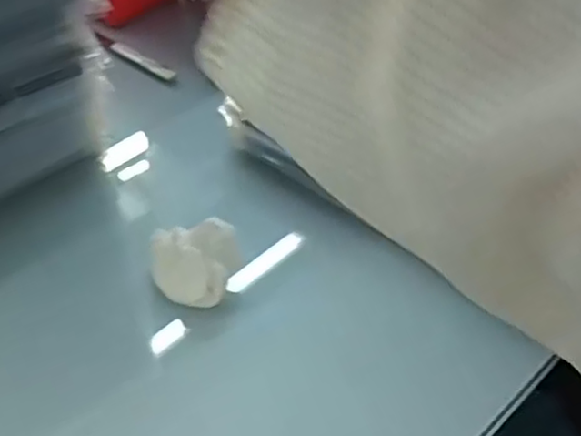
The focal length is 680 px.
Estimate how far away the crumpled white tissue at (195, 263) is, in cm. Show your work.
Edge pixels: (208, 218), (207, 309)
Physical size ≈ 6.0 cm
Size in the image = √((208 - 207)² + (309 - 218)²) = 91 px
Depth = focal length · physical size / size in the image = 680 · 6.0 / 91 = 44.8 cm
